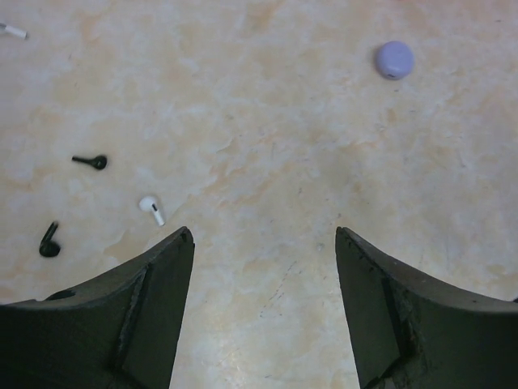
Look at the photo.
Q1. If the gripper and the black earbud at (49, 249) were listed in the camera's left-to-right order, would the black earbud at (49, 249) come first?
1) yes
2) no
A1. 1

Q2. If the box drawn around the black earbud at (49, 249) is expanded until it covers the white earbud at (148, 203) too, which vertical edge of the box stays where it was, the left or right one?
1) left
2) right
A2. 1

Q3. Dragging the white earbud at (148, 203) to the right in the image: away from the centre or toward the centre?
1) away from the centre
2) toward the centre
A3. 2

